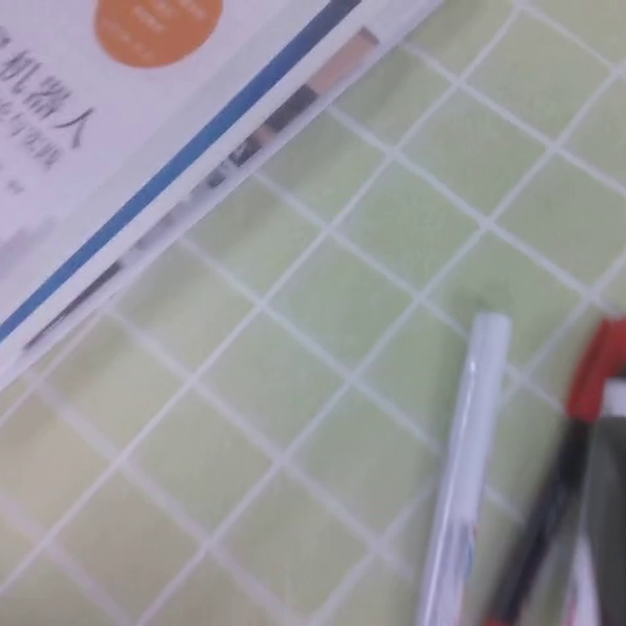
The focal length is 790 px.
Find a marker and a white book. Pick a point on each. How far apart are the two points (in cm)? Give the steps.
Marker: at (480, 385), depth ≈ 27.3 cm
White book: at (124, 111), depth ≈ 29.3 cm
Difference across the image ≈ 16.3 cm
Depth difference = 29.3 − 27.3 = 2.0 cm
Straight-line distance = √(difference across the image² + depth difference²) = √(16.3² + 2.0²) = 16.4 cm
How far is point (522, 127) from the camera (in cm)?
30.7
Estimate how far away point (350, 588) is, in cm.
27.3
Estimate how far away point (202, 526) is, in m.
0.29
